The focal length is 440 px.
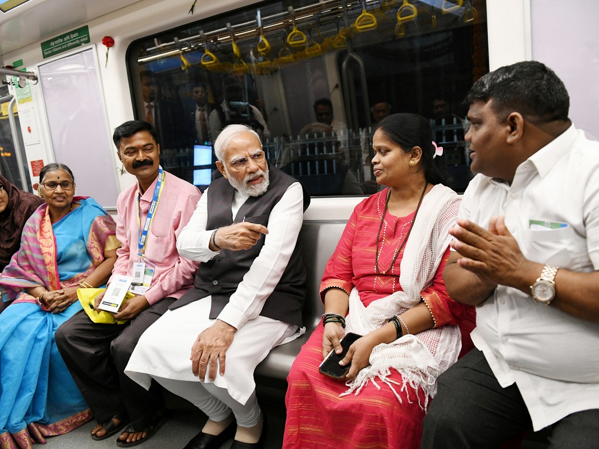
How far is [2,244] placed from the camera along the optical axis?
3.38 metres

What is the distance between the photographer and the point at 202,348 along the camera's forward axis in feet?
6.54

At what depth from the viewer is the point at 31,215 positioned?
3217 millimetres

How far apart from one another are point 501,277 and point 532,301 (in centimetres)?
16

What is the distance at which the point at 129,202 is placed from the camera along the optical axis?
296 cm

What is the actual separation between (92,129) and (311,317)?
2.72 m

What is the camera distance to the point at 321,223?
2.62 meters

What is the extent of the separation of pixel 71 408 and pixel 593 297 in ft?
9.21

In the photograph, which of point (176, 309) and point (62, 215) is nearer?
point (176, 309)

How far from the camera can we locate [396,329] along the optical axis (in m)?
1.76

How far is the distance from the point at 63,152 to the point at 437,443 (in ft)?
13.5

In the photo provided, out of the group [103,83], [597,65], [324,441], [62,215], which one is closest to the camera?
[324,441]

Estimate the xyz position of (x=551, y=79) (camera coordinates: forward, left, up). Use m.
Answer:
(1.36, -0.77, 0.44)

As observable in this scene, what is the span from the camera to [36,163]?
4.37 metres

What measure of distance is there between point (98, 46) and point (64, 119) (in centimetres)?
84

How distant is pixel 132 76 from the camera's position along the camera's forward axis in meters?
3.70

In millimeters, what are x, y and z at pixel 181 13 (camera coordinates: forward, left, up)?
(3106, 847, 1505)

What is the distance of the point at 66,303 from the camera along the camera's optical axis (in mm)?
2776

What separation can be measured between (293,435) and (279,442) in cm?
68

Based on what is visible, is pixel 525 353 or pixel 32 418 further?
pixel 32 418

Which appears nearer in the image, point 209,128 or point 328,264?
point 328,264

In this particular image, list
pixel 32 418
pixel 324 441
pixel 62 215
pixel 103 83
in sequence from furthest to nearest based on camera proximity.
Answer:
pixel 103 83 → pixel 62 215 → pixel 32 418 → pixel 324 441

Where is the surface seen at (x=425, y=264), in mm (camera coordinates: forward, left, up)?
(1862, -528, -167)
